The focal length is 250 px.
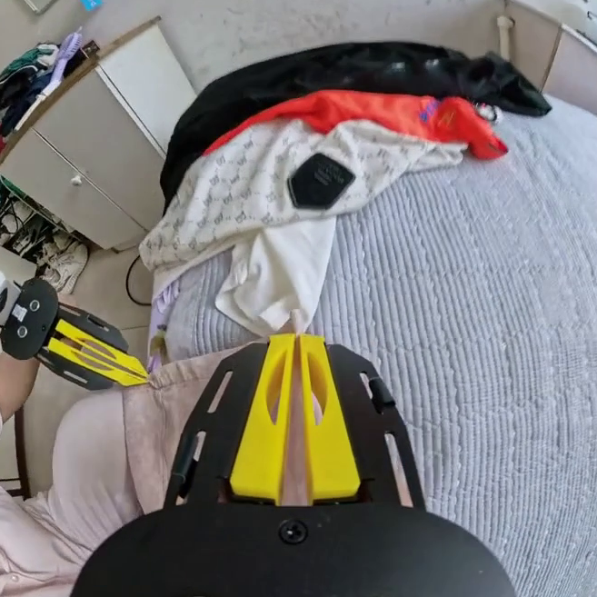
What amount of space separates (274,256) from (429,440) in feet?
0.63

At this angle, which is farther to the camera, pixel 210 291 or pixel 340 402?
pixel 210 291

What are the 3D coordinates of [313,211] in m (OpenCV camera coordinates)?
(0.013, -0.075, 0.215)

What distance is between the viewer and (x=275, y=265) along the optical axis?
210 millimetres

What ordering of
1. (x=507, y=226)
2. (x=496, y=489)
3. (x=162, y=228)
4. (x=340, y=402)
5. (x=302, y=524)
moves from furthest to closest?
(x=162, y=228) > (x=507, y=226) > (x=496, y=489) > (x=340, y=402) > (x=302, y=524)

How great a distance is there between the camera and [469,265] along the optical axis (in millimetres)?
194

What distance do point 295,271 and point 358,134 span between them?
16.3cm

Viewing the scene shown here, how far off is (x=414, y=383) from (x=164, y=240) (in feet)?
0.92

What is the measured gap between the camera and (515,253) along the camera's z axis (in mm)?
189

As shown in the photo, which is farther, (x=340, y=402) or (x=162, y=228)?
(x=162, y=228)

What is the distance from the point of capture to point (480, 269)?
191mm

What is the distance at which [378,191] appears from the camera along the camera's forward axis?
0.22 metres

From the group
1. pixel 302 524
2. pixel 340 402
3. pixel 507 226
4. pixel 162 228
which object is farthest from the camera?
pixel 162 228

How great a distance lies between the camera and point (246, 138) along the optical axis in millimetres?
253

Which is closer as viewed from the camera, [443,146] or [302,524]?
[302,524]

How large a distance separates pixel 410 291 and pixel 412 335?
0.04m

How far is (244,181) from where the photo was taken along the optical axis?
234 millimetres

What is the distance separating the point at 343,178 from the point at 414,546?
0.24 meters

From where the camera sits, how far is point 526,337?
0.16 m

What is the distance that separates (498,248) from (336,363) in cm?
21.0

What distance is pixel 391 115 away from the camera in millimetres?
225

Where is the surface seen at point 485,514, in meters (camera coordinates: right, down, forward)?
(0.158, 0.171, 0.125)

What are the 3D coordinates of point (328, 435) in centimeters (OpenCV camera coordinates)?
(0.9, 4.0, 6.8)
